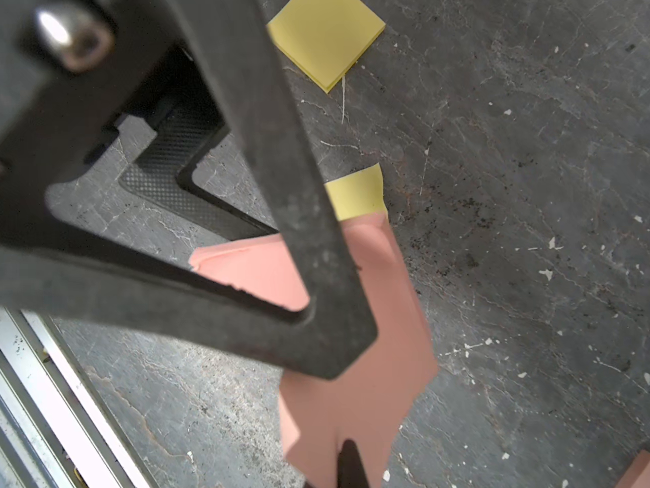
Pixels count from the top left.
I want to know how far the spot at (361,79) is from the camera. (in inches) 11.8
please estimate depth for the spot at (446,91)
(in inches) 11.6
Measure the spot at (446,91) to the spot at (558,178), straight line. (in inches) 4.6
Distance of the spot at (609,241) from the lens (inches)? 10.8
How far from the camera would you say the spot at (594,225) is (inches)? 10.9
